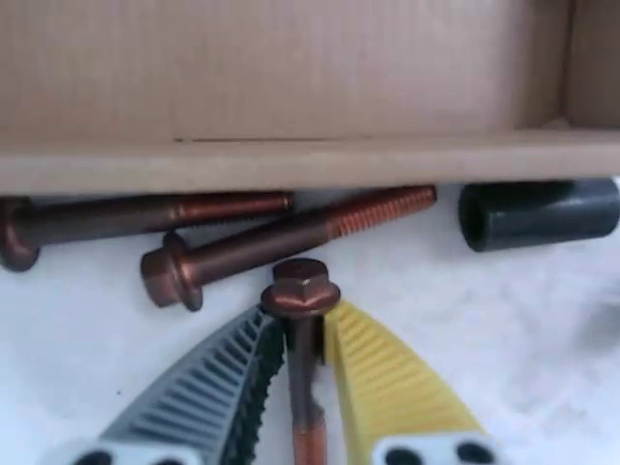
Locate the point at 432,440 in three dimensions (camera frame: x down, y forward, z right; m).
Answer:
(0.038, 0.079, 0.023)

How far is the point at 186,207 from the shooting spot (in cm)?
10.0

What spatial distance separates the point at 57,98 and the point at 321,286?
0.241ft

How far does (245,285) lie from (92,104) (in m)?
0.056

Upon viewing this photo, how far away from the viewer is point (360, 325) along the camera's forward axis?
111 mm

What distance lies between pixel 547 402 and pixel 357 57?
11.0 centimetres

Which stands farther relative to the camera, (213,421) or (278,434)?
(278,434)

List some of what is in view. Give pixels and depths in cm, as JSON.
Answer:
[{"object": "held bolt", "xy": [301, 291], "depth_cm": 10.9}]

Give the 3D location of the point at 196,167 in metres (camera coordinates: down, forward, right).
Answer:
(-0.009, 0.065, -0.015)

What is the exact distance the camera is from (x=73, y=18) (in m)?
0.092

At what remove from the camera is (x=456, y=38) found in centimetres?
9.6

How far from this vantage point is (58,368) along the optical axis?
4.73 inches

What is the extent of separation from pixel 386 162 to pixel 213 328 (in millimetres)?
74

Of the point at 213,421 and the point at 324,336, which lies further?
the point at 324,336

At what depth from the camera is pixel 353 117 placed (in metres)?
0.100

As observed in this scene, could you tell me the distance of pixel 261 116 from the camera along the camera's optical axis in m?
0.099

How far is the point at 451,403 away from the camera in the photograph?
0.293 feet
